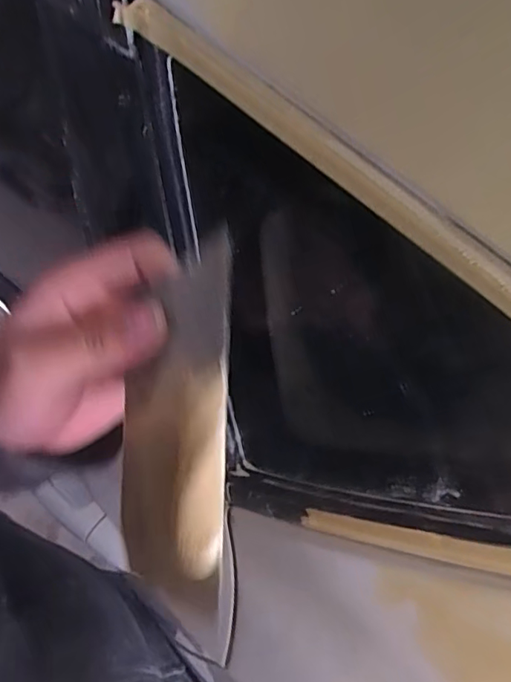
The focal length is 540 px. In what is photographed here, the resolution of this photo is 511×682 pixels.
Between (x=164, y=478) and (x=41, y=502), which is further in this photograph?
(x=41, y=502)

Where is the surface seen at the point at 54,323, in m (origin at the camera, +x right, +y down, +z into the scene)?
(-0.089, -0.008, 0.242)

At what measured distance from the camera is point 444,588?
0.272m

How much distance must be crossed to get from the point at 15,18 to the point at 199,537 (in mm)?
1075

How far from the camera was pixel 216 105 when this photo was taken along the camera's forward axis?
0.257 metres

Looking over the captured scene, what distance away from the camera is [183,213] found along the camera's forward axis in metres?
0.300

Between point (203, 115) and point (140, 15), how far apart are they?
59 millimetres

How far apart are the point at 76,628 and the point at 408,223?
330 mm

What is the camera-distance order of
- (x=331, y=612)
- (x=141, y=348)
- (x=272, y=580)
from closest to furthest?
(x=141, y=348) → (x=331, y=612) → (x=272, y=580)

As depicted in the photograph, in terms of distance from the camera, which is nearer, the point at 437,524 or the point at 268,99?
the point at 268,99

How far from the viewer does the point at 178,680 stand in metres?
0.533

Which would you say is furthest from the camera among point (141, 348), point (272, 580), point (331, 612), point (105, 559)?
point (105, 559)

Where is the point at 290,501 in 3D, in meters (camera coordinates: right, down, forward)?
(0.022, 0.100, 0.339)

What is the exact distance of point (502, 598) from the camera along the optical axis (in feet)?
0.827

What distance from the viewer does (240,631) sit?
415mm

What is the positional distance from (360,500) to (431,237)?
0.157 m

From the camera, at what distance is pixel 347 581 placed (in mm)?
326

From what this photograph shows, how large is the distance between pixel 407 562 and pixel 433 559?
17 mm

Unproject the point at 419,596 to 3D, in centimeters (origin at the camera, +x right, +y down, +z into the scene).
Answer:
(8.6, 13.5, 28.6)

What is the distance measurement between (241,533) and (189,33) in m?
0.313

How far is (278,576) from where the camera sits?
0.375m

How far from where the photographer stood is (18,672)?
0.293 metres
